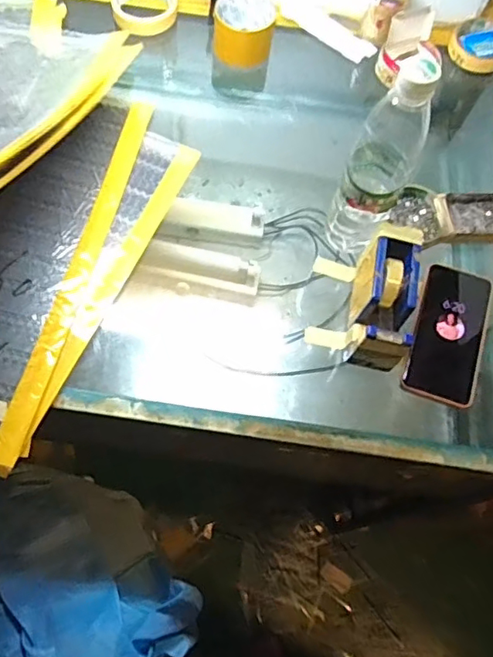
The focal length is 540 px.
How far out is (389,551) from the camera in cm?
123.5

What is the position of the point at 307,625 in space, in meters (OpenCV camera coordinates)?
(0.135, 0.661, 1.183)

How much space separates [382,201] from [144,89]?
0.61 meters

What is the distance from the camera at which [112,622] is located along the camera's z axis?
66.2cm

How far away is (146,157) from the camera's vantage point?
691 mm

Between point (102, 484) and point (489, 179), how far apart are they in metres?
0.77

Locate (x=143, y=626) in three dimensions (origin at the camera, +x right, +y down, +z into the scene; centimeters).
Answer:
(-13.3, 38.4, 66.9)

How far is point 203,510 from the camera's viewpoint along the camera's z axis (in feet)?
4.02

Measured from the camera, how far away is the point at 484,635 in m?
1.14

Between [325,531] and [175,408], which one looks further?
[325,531]

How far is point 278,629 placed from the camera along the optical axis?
1168 mm

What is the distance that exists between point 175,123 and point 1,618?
106.9cm

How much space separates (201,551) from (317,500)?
295mm

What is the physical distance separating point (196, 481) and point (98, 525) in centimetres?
52.4

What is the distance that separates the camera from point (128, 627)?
661 mm

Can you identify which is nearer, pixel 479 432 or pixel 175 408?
pixel 175 408

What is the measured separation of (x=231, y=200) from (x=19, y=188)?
0.35 m

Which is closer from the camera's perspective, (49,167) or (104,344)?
(104,344)

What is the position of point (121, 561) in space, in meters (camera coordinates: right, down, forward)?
(-0.169, 0.315, 0.704)

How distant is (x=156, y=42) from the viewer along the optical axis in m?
0.91

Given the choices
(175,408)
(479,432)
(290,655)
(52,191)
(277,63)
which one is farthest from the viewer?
(290,655)

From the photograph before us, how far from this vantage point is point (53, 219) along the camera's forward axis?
631mm

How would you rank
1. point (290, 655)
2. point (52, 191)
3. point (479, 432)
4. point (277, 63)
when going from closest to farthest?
point (52, 191) → point (479, 432) → point (277, 63) → point (290, 655)
